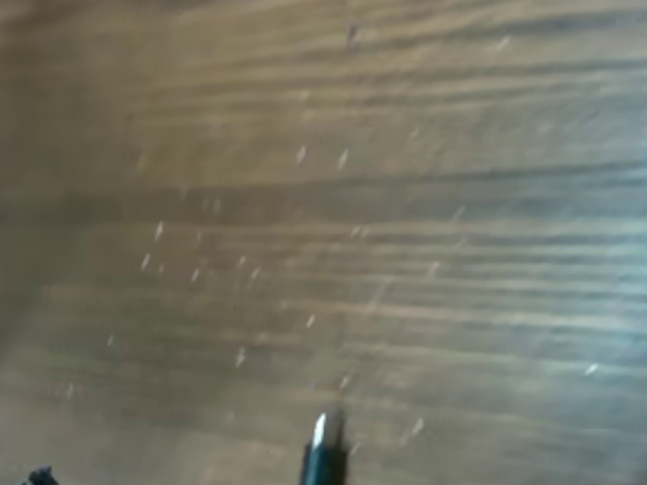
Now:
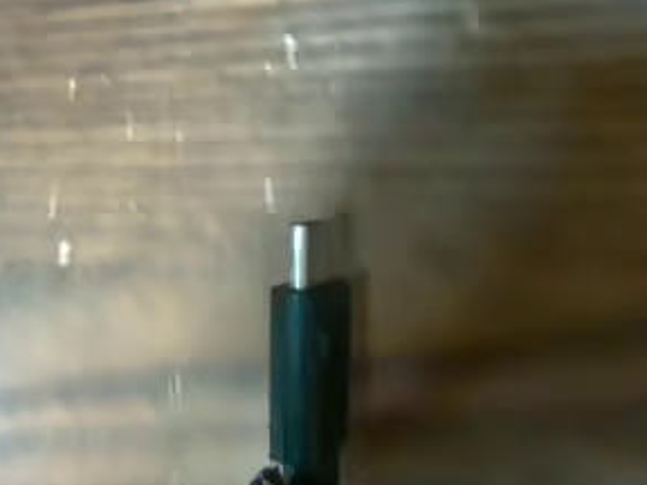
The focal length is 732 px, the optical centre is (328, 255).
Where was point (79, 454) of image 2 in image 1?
out of view
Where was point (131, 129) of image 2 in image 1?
[256, 445]
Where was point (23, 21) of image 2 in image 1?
[214, 381]
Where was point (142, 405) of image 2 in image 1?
out of view
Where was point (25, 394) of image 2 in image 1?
out of view
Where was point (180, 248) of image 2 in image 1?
out of view
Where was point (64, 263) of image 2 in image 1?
out of view
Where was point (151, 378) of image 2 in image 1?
out of view
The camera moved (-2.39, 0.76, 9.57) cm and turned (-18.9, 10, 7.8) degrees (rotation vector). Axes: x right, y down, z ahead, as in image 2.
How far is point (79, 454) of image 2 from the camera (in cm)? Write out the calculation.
Match in image 1: out of view, so can't triangulate
Estimated depth ~ 12.1 cm
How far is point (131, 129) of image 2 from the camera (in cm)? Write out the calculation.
Match in image 1: (256, 445)
Lens distortion: small
With the camera's turn undone = (256, 445) rotated by (18.9, -10, -7.8) degrees = (137, 218)
Disparity in y = 218 - 129 = 89 px
Pixels from centre = 218 - 255 = -37 px
Depth = (focal length * move down - pixels from centre * move ahead) / disparity = (732 * 0.76 - (-37) * 9.57) / 89 = (556.32 - (-354.09)) / 89 = 910.41 / 89 = 10.2 cm
